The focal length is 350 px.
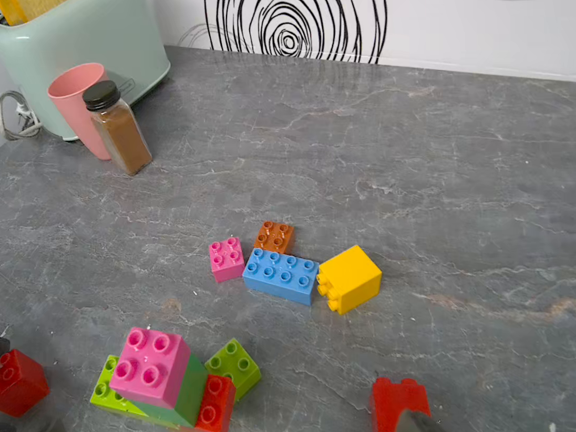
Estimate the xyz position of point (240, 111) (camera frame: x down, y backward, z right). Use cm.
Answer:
(-14.3, -51.7, -7.4)

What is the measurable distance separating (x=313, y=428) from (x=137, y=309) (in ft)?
0.618

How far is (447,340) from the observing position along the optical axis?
0.954ft

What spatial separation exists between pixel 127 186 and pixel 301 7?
1.186 feet

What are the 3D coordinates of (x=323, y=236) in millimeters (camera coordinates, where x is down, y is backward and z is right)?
(20, -362, 32)

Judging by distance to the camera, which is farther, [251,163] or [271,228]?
[251,163]

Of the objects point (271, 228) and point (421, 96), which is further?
point (421, 96)

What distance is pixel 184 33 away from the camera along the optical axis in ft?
2.209

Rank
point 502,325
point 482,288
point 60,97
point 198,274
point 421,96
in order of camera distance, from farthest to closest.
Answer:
point 421,96, point 60,97, point 198,274, point 482,288, point 502,325

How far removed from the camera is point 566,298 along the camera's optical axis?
12.06 inches

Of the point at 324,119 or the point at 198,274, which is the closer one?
the point at 198,274

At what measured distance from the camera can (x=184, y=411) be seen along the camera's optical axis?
0.189 m

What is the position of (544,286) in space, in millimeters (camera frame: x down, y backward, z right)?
(53, -313, 197)

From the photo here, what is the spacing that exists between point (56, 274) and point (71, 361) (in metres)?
0.110

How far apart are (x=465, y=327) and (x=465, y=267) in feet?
0.173

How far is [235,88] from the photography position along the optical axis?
56.2 cm

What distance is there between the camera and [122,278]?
34.9 centimetres

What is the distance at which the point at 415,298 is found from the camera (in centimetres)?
31.4

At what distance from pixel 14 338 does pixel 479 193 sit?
482 millimetres

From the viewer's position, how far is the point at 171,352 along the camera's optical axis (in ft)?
0.579

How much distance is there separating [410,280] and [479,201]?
0.362 ft

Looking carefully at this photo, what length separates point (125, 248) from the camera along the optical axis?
14.78 inches

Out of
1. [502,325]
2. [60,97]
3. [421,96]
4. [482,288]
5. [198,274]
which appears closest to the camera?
[502,325]
